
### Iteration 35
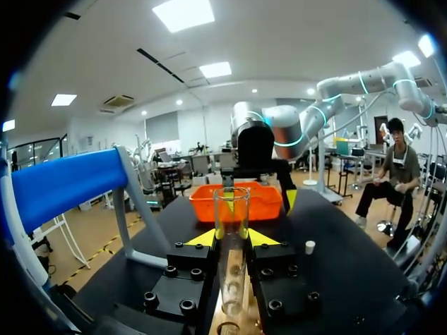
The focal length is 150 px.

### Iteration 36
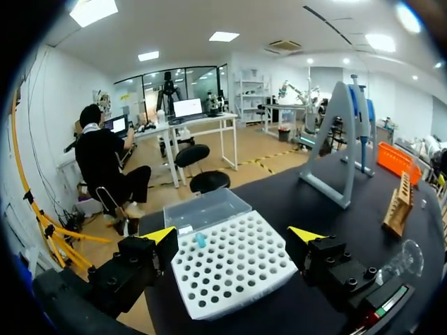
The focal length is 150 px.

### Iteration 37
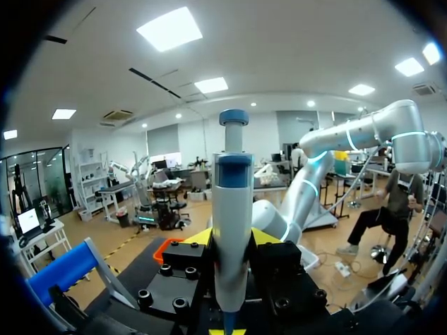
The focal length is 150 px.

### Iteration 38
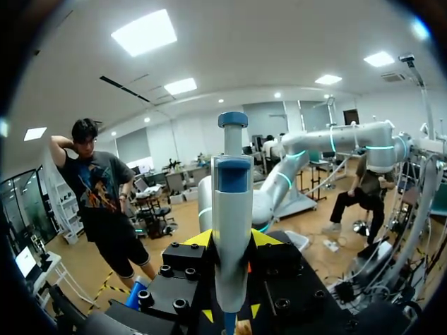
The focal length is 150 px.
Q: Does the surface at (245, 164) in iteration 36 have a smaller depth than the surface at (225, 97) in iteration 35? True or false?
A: True.
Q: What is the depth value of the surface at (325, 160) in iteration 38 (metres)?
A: 2.64 m.
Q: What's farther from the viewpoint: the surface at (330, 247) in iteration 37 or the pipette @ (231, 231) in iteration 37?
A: The surface at (330, 247) in iteration 37.
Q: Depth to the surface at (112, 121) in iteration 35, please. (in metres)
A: 3.97 m.
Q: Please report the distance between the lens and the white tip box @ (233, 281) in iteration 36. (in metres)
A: 0.11 m.
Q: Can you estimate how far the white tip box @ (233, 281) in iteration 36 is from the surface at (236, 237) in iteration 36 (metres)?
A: 0.06 m.
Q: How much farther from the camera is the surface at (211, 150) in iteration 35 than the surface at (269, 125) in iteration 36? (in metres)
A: 0.87 m.
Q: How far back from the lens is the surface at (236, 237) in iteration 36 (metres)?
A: 0.17 m.
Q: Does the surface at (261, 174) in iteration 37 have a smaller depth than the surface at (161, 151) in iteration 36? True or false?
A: True.
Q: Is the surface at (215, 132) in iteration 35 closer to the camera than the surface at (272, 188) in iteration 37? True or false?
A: False.
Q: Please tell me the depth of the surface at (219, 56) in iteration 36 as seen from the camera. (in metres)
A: 4.32 m.
